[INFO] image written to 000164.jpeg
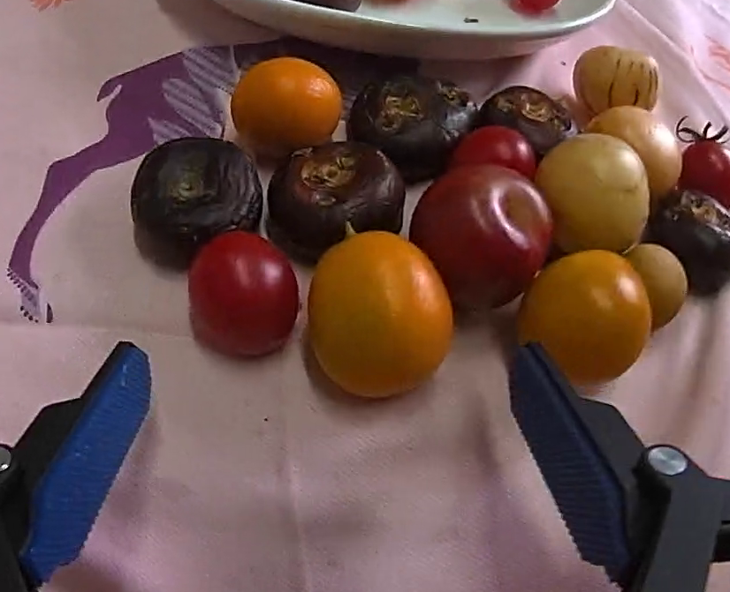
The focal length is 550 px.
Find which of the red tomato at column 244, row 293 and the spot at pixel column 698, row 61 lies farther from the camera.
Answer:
the spot at pixel column 698, row 61
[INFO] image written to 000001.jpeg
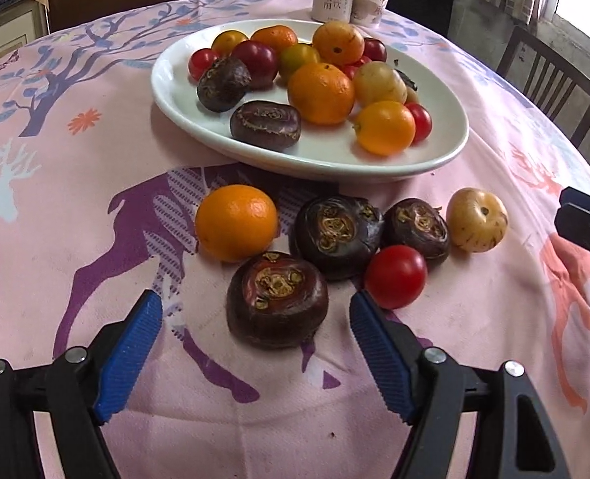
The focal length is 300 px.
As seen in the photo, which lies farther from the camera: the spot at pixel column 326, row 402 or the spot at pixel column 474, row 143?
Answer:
the spot at pixel column 474, row 143
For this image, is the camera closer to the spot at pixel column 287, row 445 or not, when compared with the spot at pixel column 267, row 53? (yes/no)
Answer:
yes
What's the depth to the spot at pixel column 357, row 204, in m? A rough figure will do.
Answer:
0.15 meters
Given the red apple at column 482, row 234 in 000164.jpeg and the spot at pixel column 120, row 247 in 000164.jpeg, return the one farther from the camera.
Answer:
the spot at pixel column 120, row 247 in 000164.jpeg
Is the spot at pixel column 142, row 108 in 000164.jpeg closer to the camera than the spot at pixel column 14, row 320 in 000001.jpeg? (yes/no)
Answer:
no
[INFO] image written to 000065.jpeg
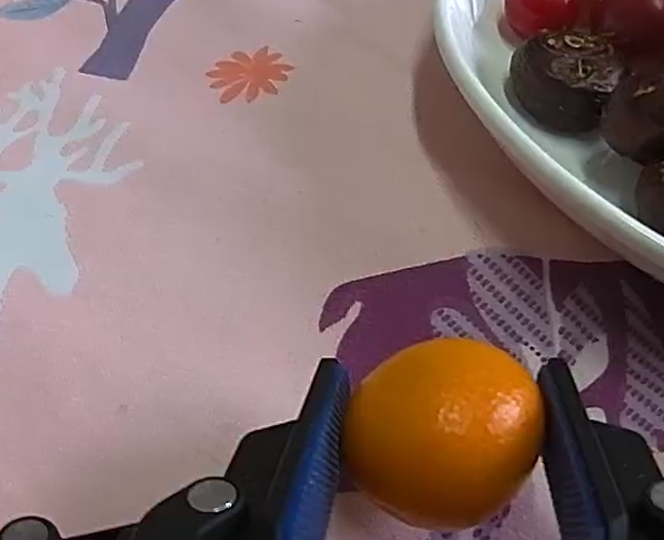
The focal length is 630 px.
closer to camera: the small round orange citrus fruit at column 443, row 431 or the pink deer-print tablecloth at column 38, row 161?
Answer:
the small round orange citrus fruit
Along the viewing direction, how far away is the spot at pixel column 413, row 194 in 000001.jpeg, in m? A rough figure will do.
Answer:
0.18 meters
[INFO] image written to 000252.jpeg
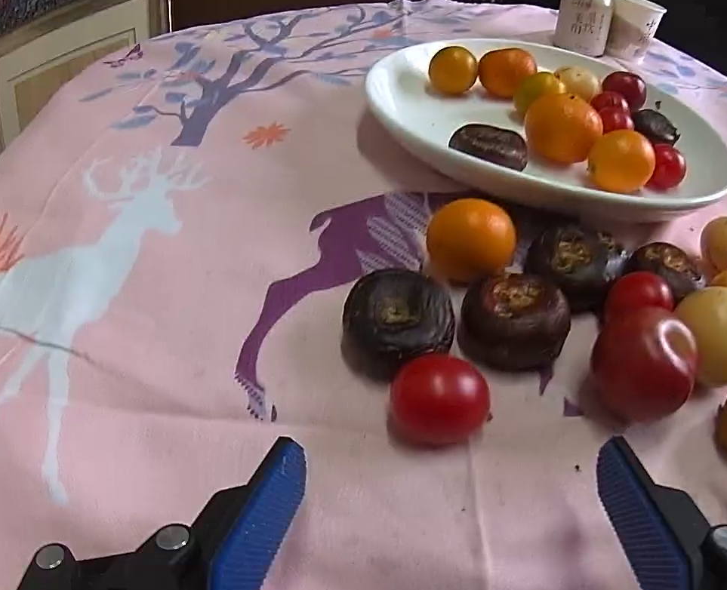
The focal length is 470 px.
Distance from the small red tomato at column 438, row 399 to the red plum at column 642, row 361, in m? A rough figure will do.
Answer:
0.07 meters
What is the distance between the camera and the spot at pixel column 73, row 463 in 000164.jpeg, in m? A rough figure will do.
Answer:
0.08 meters
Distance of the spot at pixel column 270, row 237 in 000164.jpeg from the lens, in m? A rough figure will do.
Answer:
0.17 meters
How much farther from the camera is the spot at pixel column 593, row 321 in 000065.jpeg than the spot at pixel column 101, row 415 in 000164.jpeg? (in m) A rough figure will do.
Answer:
0.06 meters
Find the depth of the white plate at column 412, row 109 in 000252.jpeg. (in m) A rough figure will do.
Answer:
0.30 meters
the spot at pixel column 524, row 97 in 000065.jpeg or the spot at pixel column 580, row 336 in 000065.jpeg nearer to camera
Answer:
the spot at pixel column 580, row 336 in 000065.jpeg
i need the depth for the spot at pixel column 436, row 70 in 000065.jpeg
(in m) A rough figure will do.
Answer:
0.22 meters
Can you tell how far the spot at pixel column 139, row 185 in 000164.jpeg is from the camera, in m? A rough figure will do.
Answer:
0.15 meters
